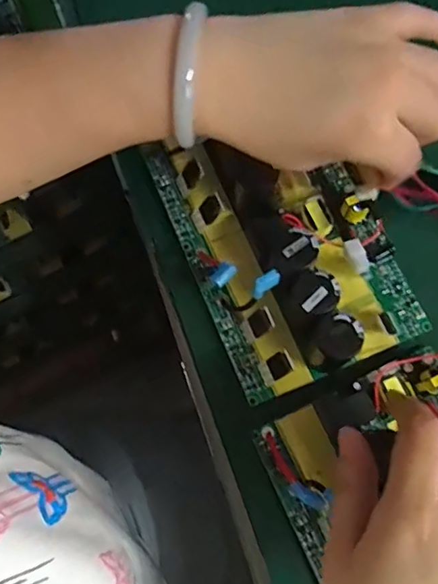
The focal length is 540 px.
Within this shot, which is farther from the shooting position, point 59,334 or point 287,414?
point 59,334

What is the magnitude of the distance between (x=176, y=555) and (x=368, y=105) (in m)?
0.456

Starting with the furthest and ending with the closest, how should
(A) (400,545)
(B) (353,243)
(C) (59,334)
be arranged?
(C) (59,334) → (B) (353,243) → (A) (400,545)

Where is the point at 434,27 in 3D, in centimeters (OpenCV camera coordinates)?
(10.8, -13.2, 27.0)

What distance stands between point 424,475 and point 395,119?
160mm

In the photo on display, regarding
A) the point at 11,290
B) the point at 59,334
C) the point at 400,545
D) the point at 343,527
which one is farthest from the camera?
the point at 59,334

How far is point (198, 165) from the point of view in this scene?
389 millimetres

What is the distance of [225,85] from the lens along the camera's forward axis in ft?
0.816

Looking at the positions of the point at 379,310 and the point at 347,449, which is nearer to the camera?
the point at 347,449

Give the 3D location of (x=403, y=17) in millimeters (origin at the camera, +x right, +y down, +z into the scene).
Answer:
(90, -134, 262)

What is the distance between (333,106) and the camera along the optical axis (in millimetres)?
241

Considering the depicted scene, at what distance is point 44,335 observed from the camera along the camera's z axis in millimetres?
909

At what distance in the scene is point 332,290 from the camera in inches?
13.12

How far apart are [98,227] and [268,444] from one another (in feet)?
1.337

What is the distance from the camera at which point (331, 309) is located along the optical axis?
0.331 metres

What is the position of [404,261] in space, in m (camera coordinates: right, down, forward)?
(0.138, -0.022, 0.398)

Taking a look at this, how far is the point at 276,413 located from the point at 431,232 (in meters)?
0.182

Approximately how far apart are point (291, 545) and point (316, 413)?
0.085 m

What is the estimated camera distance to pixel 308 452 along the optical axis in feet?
1.154

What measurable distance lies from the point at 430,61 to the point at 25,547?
287mm

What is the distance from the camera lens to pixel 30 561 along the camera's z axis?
0.729 feet

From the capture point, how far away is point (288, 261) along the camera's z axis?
33.9 centimetres

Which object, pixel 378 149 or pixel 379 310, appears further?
pixel 379 310
